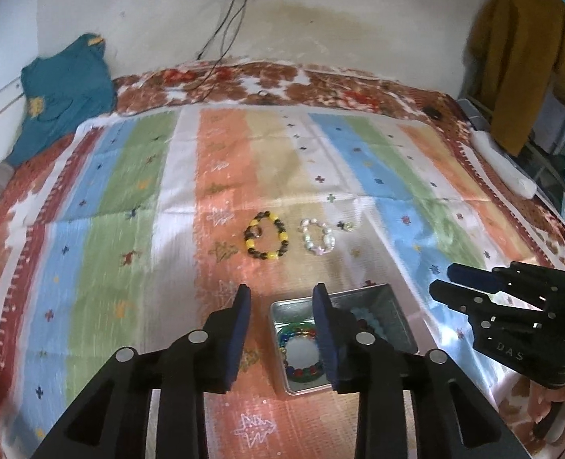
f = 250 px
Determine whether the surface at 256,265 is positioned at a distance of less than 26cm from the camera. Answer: no
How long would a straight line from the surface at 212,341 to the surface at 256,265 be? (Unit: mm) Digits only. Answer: 250
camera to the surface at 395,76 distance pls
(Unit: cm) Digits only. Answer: 92.7
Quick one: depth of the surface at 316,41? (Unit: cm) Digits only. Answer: 78.5
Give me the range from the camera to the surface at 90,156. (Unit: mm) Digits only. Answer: 440
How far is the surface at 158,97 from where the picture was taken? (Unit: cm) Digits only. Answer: 65.2
